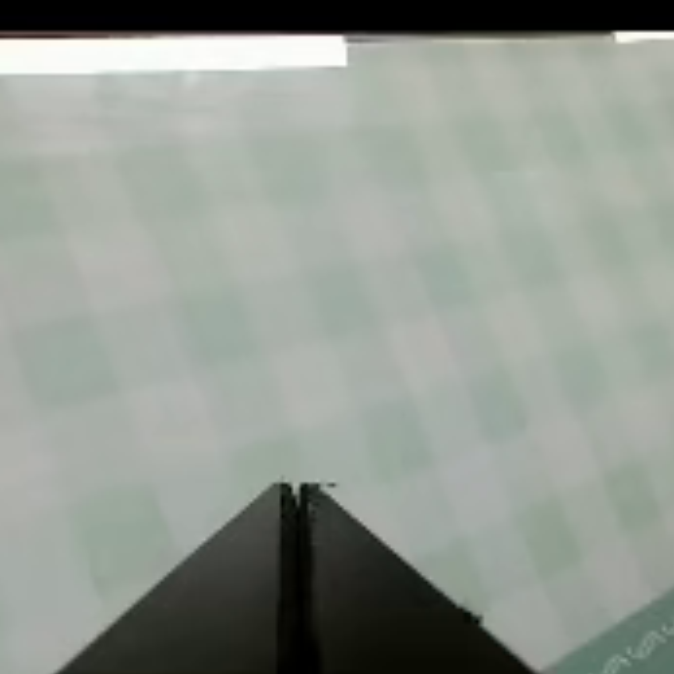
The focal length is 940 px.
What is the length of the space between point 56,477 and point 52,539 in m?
0.026

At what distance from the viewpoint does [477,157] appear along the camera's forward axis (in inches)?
23.49

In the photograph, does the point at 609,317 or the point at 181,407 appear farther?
the point at 609,317

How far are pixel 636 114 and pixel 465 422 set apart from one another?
12.92 inches

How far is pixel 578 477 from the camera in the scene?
1.794 feet

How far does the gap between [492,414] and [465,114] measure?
201 mm

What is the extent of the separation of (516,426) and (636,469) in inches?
3.82

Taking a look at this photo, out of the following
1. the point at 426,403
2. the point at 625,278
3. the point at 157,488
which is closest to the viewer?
the point at 157,488

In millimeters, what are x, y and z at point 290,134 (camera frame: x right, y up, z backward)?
(-26, 111, -518)

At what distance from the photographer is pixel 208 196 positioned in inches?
18.66

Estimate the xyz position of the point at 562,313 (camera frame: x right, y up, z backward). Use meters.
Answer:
(0.141, 0.014, -0.589)

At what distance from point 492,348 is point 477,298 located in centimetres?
3.2

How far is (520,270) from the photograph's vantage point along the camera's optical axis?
582mm

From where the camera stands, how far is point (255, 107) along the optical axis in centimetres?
51.1

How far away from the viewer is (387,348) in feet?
1.649

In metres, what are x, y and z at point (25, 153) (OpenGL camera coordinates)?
(-0.142, 0.084, -0.427)

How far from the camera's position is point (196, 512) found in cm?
41.1

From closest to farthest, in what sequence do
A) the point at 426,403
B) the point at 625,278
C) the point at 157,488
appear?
the point at 157,488 → the point at 426,403 → the point at 625,278

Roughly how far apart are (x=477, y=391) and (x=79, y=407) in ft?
0.751

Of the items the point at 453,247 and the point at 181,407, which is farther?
the point at 453,247

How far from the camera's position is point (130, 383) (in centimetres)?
41.5

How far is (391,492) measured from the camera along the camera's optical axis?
471 mm

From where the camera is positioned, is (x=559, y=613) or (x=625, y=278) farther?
(x=625, y=278)
